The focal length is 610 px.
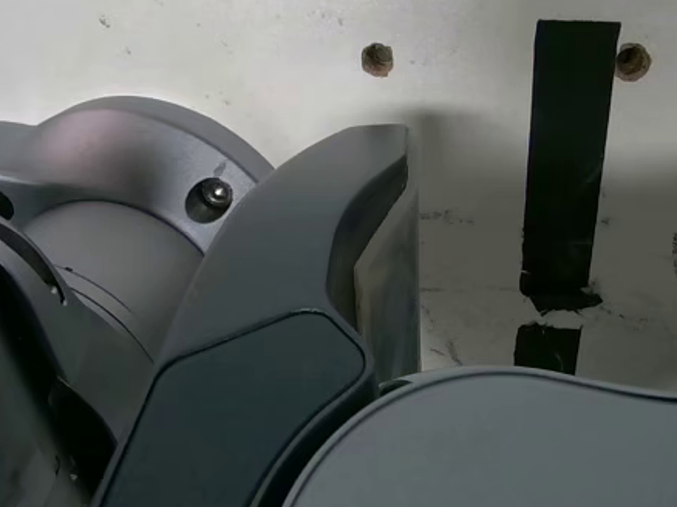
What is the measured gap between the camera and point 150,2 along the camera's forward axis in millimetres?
164

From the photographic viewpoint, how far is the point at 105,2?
16.8 cm

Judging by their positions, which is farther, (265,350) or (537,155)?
(537,155)

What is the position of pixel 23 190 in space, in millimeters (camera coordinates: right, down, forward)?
(-91, -19, 183)

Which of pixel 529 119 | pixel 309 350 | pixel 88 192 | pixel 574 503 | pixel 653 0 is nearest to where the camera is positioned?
pixel 574 503

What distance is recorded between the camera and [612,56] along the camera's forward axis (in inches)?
5.48

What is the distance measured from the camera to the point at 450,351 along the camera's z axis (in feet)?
0.673

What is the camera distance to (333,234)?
0.087m

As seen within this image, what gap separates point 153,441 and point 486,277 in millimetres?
135

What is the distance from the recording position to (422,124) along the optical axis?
6.42 inches

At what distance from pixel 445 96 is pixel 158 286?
92 mm

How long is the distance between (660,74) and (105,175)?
0.501 feet

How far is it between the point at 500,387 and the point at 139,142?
0.144 meters

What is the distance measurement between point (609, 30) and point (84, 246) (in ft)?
0.476

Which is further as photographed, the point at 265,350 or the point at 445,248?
the point at 445,248

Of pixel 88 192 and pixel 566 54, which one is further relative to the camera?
pixel 88 192

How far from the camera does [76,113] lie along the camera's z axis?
18.3cm

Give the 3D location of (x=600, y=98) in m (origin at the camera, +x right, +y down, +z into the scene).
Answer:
(0.067, -0.039, 0.145)

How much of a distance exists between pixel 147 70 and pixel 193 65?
0.050 feet

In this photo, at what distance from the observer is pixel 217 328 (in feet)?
0.254

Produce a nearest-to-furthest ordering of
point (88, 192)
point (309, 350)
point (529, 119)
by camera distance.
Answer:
point (309, 350), point (529, 119), point (88, 192)

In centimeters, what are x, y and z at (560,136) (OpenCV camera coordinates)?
(5.9, -3.1, 15.4)

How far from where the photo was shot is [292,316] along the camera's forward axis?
0.077 metres
